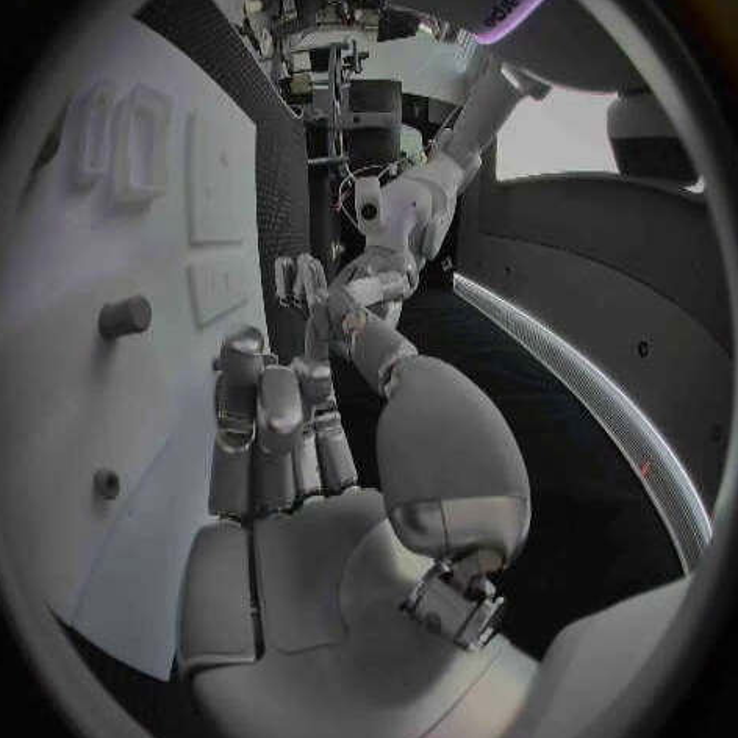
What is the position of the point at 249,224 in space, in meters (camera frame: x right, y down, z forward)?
(-0.174, -0.171, 0.251)

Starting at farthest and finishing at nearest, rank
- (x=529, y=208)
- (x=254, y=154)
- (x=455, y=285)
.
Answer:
1. (x=455, y=285)
2. (x=529, y=208)
3. (x=254, y=154)

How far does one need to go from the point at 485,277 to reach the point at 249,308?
251.4cm

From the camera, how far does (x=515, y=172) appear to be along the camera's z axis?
4.198 ft

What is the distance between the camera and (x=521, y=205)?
1340mm

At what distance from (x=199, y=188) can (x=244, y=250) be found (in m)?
0.116

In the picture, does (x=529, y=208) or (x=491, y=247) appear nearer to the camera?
(x=529, y=208)

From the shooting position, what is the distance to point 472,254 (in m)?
2.292

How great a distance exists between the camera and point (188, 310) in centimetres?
14.8

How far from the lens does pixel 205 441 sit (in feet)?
0.577

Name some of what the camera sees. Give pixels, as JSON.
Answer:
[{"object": "board", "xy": [85, 230]}]

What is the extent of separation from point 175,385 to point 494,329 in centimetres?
232.3

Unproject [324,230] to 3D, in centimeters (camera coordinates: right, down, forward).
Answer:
(-31.6, -80.2, 137.7)

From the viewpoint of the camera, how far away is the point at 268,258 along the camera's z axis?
0.341m

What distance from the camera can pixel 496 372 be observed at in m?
1.420

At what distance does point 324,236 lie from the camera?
140.1 cm

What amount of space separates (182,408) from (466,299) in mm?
2976

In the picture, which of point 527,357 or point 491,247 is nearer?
point 527,357
